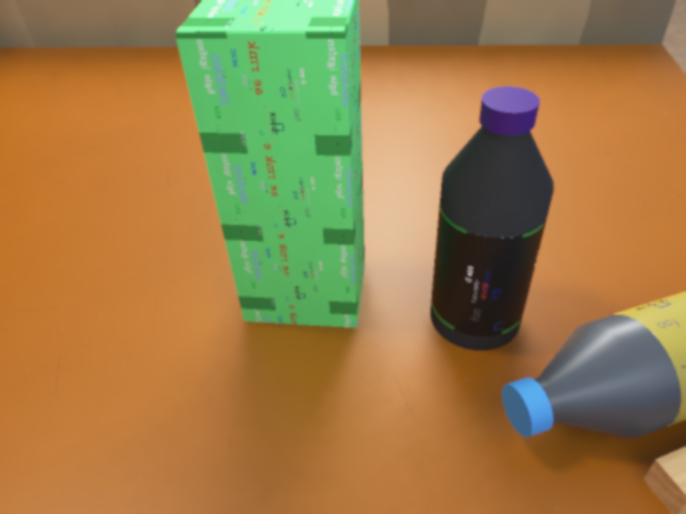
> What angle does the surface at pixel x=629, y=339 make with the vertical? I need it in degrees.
About 88 degrees
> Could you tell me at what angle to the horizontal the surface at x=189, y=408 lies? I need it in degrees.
About 0 degrees
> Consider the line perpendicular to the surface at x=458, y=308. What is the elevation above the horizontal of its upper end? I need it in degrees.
About 0 degrees
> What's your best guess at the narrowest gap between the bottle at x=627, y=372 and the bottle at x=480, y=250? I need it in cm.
About 3.6 centimetres
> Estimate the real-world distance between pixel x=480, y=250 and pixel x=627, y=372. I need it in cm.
About 10.1 centimetres
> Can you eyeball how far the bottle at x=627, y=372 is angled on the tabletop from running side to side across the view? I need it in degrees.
About 19 degrees
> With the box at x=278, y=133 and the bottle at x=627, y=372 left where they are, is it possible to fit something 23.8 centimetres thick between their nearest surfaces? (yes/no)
No
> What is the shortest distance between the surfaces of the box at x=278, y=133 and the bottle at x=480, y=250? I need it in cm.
About 5.2 centimetres
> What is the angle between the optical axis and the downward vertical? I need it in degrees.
About 48 degrees
